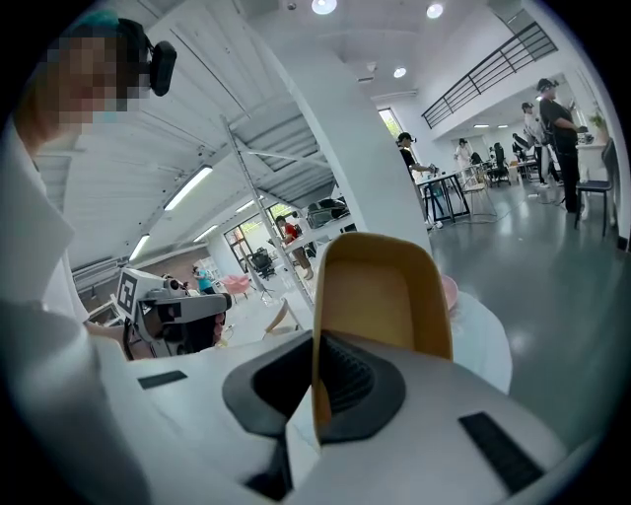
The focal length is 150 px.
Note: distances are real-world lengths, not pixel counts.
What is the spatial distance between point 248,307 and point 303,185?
9.812 ft

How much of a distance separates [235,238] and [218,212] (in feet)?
3.918

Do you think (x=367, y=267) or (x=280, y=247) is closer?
(x=367, y=267)

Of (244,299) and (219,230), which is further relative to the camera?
(219,230)

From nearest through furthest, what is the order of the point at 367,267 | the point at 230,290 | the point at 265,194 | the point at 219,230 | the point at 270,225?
the point at 367,267 → the point at 270,225 → the point at 265,194 → the point at 230,290 → the point at 219,230

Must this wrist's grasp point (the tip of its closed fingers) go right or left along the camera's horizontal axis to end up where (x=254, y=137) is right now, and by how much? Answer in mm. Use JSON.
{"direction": "left", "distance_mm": 451}

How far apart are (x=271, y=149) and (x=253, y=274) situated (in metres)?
2.485

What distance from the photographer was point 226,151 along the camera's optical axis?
1.823 metres

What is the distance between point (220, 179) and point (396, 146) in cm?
334.3

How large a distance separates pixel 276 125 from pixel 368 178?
882mm

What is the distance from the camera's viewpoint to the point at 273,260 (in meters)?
5.341

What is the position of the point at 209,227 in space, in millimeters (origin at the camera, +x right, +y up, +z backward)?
(-3460, 868, -4123)

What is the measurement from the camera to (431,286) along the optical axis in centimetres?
13.2

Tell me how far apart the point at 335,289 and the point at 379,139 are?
24.30 inches

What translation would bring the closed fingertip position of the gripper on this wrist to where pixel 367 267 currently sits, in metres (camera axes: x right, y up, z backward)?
(0.058, 0.039, -0.040)

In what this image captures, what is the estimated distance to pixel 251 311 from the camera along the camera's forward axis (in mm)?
2862

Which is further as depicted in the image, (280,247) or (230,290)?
(230,290)

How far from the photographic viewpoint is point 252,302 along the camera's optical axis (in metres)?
3.361

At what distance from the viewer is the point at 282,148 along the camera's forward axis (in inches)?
46.53

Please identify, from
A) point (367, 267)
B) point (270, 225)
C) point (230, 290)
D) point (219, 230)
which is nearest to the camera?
point (367, 267)

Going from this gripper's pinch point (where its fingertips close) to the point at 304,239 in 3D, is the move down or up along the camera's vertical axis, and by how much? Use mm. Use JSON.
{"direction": "up", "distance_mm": 140}

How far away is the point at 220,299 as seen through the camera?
16.6cm

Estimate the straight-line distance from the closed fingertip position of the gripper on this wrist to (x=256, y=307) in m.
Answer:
3.318

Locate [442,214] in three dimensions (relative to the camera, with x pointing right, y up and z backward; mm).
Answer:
(2437, 778, -2344)

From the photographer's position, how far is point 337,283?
5.48 inches

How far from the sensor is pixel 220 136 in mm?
1590

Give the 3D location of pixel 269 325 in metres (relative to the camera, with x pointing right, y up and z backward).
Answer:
(-0.269, -0.405, -0.771)
